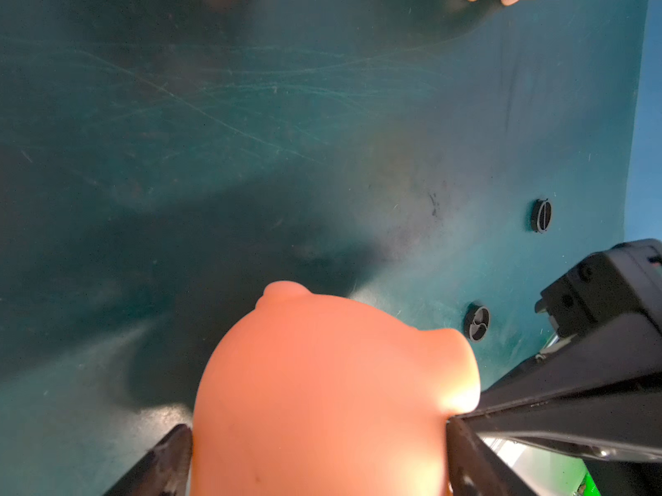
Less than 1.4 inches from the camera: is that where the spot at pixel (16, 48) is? No.
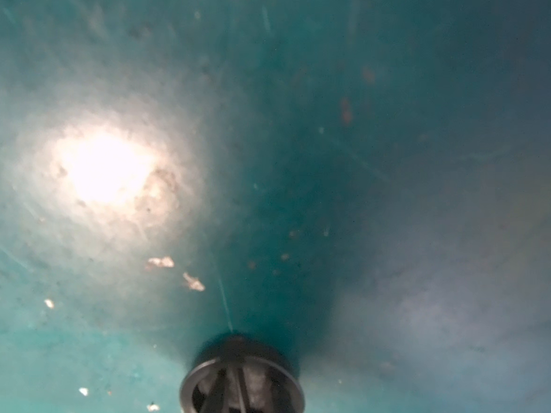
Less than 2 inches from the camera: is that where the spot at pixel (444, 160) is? No.
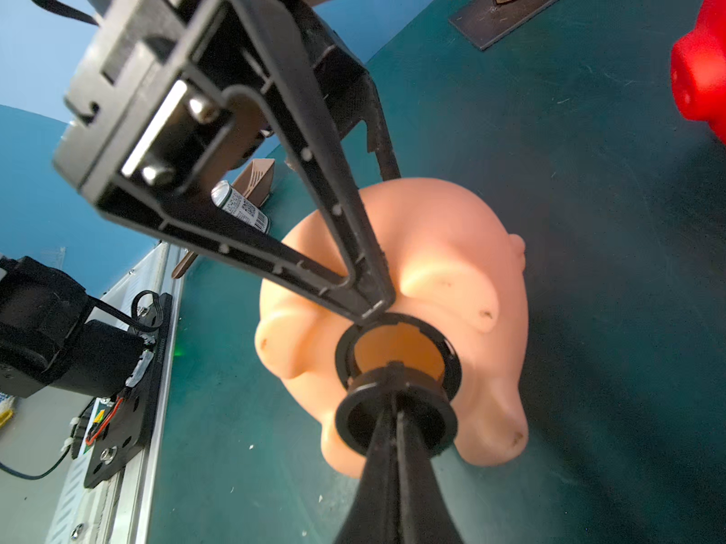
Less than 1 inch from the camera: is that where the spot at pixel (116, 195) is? No.
